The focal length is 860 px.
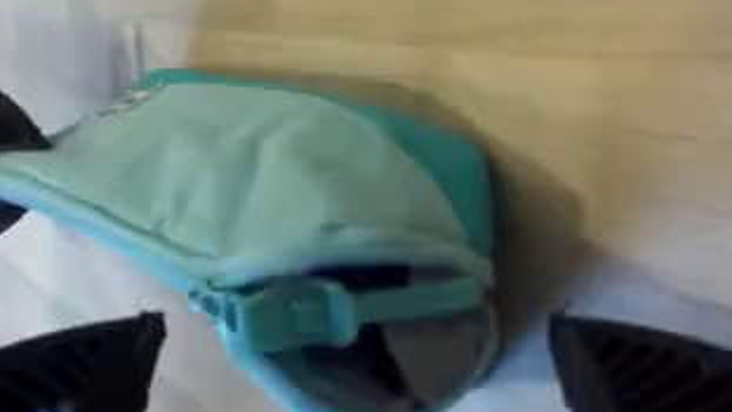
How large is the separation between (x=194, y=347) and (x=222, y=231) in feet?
0.698

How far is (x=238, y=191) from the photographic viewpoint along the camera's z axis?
233 mm

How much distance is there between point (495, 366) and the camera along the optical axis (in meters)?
0.263

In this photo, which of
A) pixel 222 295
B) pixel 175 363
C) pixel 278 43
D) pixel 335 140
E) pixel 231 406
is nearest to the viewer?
pixel 222 295

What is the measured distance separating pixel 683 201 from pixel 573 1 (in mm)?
60

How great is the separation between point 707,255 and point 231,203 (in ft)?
0.393

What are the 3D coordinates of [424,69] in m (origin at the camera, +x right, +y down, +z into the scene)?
(0.018, -0.043, 0.273)

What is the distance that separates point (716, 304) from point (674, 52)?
60 millimetres

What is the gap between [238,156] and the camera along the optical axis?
24.3cm

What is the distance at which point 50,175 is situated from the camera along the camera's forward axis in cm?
28.5

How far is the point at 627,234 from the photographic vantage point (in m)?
0.222

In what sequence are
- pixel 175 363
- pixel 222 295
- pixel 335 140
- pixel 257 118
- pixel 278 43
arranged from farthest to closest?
pixel 175 363 → pixel 278 43 → pixel 257 118 → pixel 335 140 → pixel 222 295

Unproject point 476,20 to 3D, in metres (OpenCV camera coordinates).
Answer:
(0.032, -0.054, 0.254)

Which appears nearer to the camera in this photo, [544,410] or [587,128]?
[587,128]

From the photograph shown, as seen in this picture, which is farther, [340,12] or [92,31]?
[92,31]

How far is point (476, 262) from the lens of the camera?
223mm

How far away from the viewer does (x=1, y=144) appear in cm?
36.0

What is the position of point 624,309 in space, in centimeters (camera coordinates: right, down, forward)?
(6.7, 2.7, 22.5)

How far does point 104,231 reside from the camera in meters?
0.254

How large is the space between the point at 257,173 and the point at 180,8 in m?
0.183

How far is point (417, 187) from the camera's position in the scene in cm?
22.6

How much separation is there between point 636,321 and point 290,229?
3.61 inches

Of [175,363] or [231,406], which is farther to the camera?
[175,363]
